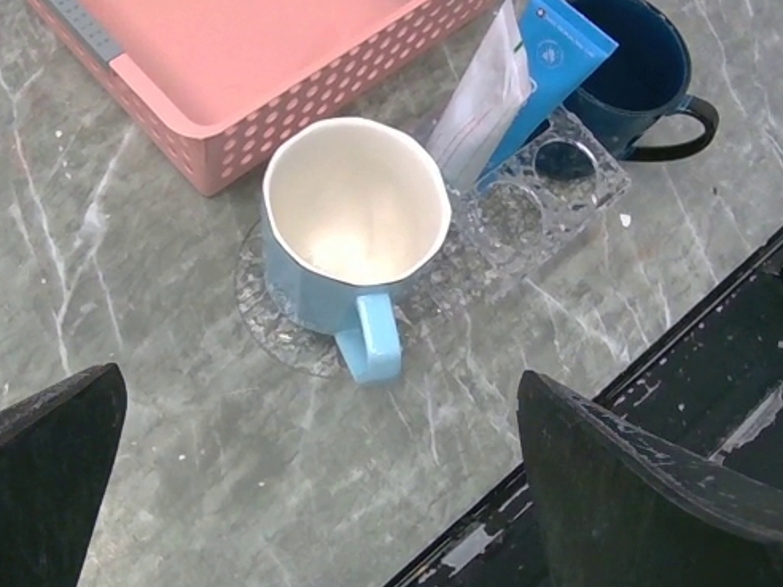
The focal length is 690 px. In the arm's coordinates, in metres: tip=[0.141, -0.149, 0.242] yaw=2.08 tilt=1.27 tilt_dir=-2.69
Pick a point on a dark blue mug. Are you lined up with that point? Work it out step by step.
Dark blue mug: at (632, 93)
Where the gripper would land if lowered vertically: (251, 497)
Error right in the image ~ 0.228 m
Error up in the image ~ 0.255 m
Image right, in the arm's axes = (cos(yaw), sin(yaw)) = (cos(2.08), sin(2.08)) = (-0.487, 0.873)
Image up, in the arm's axes = (-sin(yaw), cos(yaw)) = (-0.873, -0.487)
Move = error right * image right + error up * image up = 0.228 * (-0.487, 0.873) + 0.255 * (-0.873, -0.487) = (-0.334, 0.075) m
Goal = tip + move = (0.141, -0.149) + (-0.334, 0.075) = (-0.193, -0.074) m
Length of the move = sqrt((-0.334)**2 + 0.075**2) = 0.342 m
Lined up (within 0.02 m)? 0.342 >= 0.02, so no
